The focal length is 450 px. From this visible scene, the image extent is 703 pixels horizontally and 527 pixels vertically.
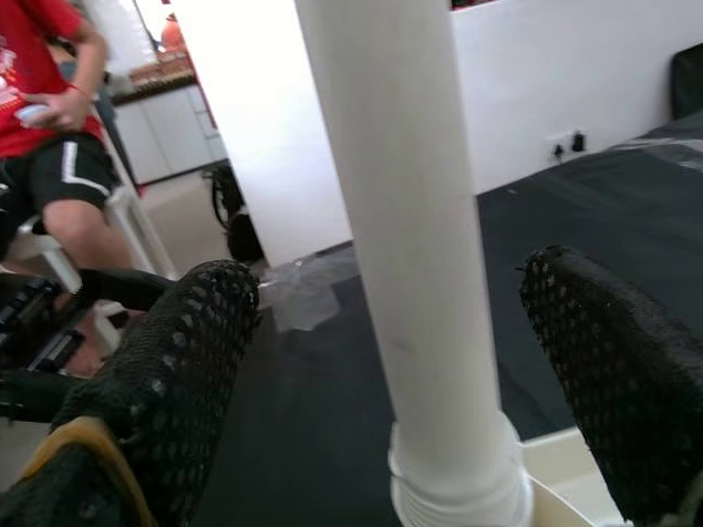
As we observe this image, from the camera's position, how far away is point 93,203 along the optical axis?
99.9 centimetres

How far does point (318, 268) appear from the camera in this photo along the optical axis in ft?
1.417

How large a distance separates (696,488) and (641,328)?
0.021 metres

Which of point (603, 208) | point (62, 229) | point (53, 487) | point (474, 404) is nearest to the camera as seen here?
point (53, 487)

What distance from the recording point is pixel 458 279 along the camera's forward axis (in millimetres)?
125

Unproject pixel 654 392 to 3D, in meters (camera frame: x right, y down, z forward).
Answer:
(0.041, 0.018, 0.060)

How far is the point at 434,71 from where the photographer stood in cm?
10.2

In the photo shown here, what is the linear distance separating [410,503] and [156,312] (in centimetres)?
13.2

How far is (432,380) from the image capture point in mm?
137

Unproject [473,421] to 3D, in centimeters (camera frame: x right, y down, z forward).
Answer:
(4.0, 5.2, 14.6)

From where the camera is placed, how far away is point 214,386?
0.076 m

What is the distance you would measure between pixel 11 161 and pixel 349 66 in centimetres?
125.6

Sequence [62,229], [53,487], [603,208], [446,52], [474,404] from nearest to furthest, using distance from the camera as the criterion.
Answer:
[53,487], [446,52], [474,404], [603,208], [62,229]

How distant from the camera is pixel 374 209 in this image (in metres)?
0.116

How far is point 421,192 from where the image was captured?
0.111 m

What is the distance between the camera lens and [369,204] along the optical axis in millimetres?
116

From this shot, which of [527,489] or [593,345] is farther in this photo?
[527,489]

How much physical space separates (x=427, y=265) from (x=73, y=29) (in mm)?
1274

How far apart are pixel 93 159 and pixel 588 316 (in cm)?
124.1

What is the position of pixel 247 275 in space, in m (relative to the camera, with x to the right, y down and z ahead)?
(-0.023, 0.003, 0.099)

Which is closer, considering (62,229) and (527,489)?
(527,489)

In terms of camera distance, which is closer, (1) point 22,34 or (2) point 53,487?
(2) point 53,487
